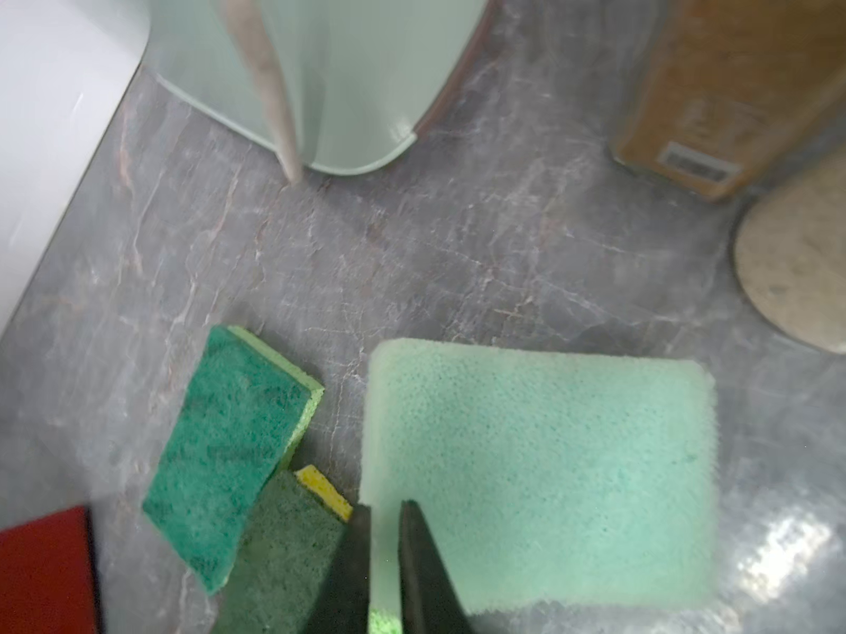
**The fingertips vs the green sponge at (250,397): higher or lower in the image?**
In the image, the fingertips appear lower than the green sponge at (250,397).

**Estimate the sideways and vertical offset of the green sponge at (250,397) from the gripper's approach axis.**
It's 7.4 cm to the left and 3.4 cm down in the gripper's frame.

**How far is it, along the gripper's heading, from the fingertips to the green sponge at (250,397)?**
8.9 cm from the fingertips.

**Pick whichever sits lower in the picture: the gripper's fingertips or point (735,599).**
In the picture, point (735,599) appears lower than the gripper's fingertips.

